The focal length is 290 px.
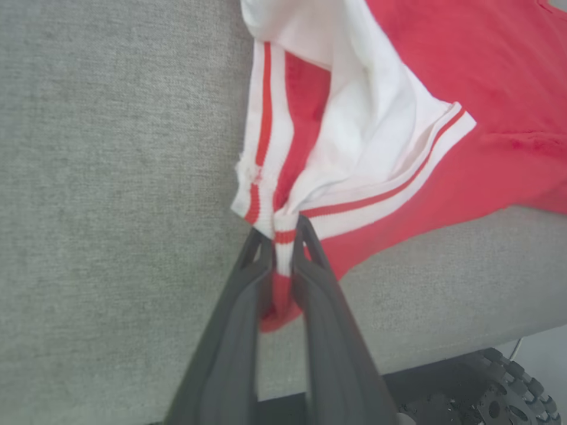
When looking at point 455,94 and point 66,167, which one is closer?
point 66,167

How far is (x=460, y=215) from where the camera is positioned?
0.600 ft

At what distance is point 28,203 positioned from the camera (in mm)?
125

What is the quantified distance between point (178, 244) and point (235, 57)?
10.2 centimetres

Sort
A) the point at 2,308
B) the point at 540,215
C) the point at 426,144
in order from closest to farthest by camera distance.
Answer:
the point at 2,308
the point at 426,144
the point at 540,215

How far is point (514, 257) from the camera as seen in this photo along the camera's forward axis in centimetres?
21.0

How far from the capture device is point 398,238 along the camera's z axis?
6.67 inches

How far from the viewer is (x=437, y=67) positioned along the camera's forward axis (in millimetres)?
178

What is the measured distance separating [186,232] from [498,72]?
22.9 cm

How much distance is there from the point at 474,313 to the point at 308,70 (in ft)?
0.64

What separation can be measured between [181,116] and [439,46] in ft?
0.55

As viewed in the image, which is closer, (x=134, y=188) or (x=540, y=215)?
(x=134, y=188)

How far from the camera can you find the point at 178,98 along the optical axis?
14.4cm

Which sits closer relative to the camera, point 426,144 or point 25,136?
point 25,136

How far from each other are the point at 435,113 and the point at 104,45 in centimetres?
18.0

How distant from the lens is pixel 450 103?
0.18 meters

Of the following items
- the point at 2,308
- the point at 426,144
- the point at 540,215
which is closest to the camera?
the point at 2,308

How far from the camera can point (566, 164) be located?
0.20m

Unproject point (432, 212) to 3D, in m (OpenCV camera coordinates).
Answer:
(0.090, 0.000, 0.172)

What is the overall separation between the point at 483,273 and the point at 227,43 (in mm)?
224

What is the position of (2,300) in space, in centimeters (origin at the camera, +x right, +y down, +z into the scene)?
(-11.8, 3.7, 12.2)

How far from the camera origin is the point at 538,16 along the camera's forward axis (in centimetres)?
20.9

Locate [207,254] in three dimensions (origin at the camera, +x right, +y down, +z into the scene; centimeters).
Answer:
(-3.7, 2.0, 14.5)
